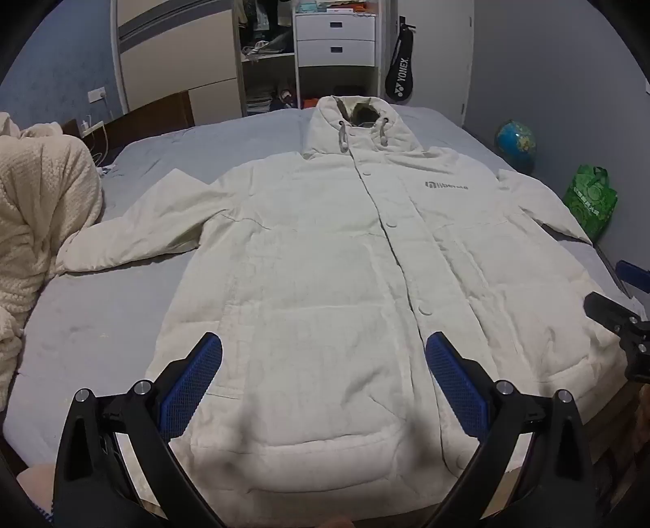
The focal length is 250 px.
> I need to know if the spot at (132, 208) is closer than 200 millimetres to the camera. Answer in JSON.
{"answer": false}
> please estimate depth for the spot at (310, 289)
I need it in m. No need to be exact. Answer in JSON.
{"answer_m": 0.23}
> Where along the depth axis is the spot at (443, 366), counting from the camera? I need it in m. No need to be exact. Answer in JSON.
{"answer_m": 0.09}
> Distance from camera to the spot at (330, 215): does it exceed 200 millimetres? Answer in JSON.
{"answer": true}
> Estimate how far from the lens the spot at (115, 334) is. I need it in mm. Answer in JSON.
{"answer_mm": 222}
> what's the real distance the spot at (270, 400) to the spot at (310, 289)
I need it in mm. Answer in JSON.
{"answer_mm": 111}
